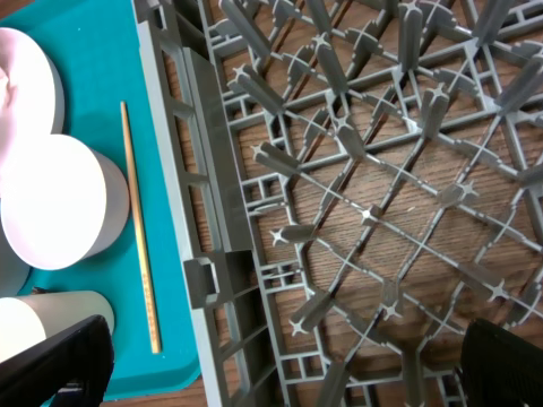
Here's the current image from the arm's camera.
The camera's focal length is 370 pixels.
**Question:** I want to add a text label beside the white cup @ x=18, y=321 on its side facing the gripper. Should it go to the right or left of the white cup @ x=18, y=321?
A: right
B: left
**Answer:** A

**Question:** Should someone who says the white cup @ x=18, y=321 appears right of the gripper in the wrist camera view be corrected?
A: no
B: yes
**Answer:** B

